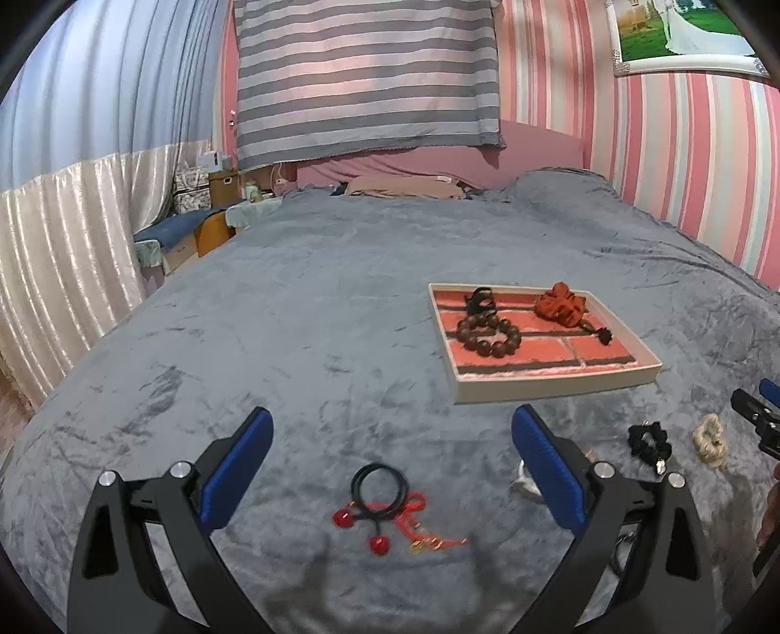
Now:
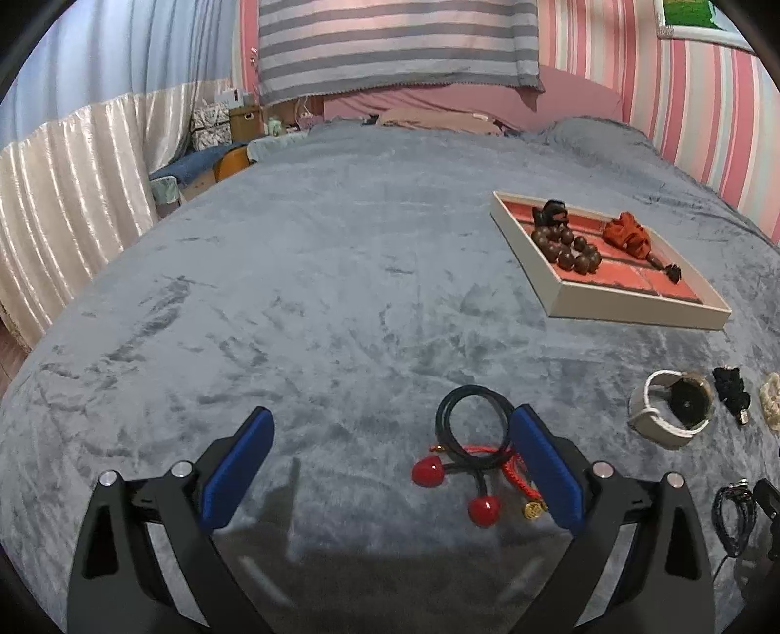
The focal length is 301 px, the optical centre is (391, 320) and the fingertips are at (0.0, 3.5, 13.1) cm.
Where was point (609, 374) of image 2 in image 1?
[499, 450]
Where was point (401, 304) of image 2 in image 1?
[336, 401]
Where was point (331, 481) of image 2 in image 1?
[283, 522]
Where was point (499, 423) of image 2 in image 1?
[395, 489]
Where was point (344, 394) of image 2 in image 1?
[292, 467]
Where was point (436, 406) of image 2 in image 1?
[352, 477]
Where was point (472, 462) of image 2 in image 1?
[372, 514]
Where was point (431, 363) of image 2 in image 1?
[353, 446]
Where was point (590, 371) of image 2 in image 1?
[481, 449]
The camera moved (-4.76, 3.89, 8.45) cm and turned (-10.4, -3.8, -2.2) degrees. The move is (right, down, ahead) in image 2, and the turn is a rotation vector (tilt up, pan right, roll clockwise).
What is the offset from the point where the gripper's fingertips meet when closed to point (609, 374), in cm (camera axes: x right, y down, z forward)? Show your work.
Match in image 1: (499, 450)
Lens distortion: too large to triangulate
Depth ≈ 18.0 cm
Right of the camera ≈ 16.5 cm
Down from the camera ≈ 4.1 cm
From the fingertips = (right, down, depth) − fingertips = (16.5, 4.1, 18.0) − (0.0, 3.5, 13.1) = (16.5, 0.6, 4.9) cm
Between the fingers? no
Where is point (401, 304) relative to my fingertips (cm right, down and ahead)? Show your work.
Match in image 1: (336, 401)
Lens distortion: small
With the camera's turn undone = (336, 401) rotated by (10.4, 3.8, 2.2) degrees = (356, 342)
Shift in x = 356 − 401 = -45 px
Pixels from centre = 356 − 391 = -35 px
Depth = (focal length × move right − pixels from centre × move ahead) / shift = (301 × (-4.76) − (-35) × 8.45) / (-45) = (-1432.76 − (-295.75)) / (-45) = -1137.01 / (-45) = 25.3 cm
Right of the camera = (x − centre x) × depth / focal length = (401 − 391) × 25.3 / 301 = 0.8 cm
Down from the camera = (y − centre y) × depth / focal length = (304 − 320) × 25.3 / 301 = -1.3 cm
From the fingertips = (right, down, depth) − fingertips = (0.8, -1.3, 25.3) − (0.0, 3.5, 13.1) = (0.8, -4.8, 12.2) cm
Between the fingers? no
